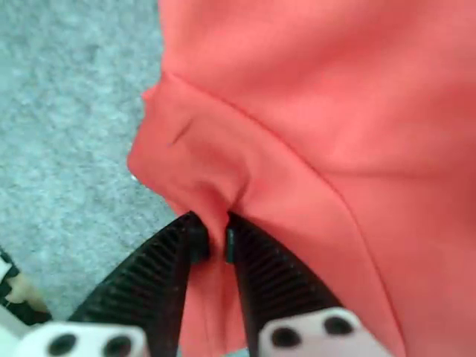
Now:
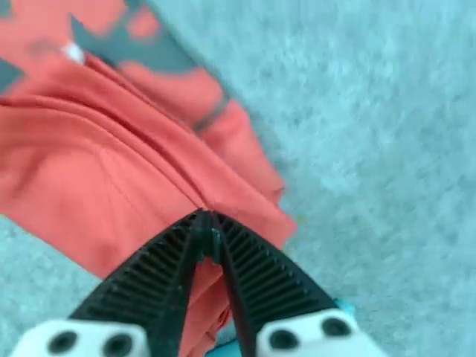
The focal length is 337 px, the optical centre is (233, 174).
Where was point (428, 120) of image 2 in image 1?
out of view
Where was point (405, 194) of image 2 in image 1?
out of view
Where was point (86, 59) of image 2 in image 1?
out of view
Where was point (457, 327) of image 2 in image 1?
out of view
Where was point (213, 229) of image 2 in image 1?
moved
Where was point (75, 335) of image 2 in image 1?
on the gripper
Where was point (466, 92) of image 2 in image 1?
out of view
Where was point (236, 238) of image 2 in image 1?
on the gripper
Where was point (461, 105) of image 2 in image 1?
out of view
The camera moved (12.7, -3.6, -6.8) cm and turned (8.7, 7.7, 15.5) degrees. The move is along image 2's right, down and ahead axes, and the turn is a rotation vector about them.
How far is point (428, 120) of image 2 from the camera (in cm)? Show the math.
Same point in image 1: out of view, so can't triangulate
Estimated depth ≈ 16.4 cm
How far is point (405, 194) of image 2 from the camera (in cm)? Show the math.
Same point in image 1: out of view, so can't triangulate
Estimated depth ≈ 17.9 cm
